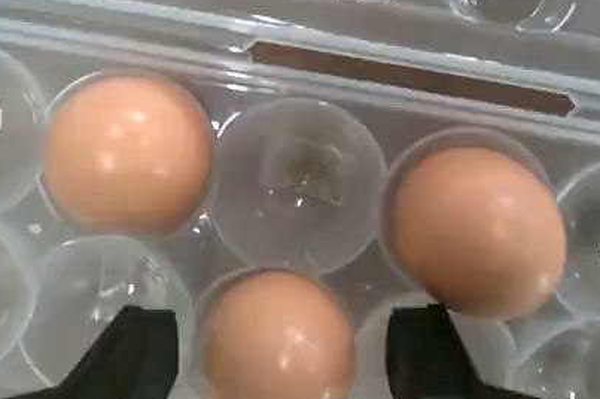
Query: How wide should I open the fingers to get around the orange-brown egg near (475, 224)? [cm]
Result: 4.6 cm
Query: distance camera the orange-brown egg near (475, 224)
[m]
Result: 0.140 m
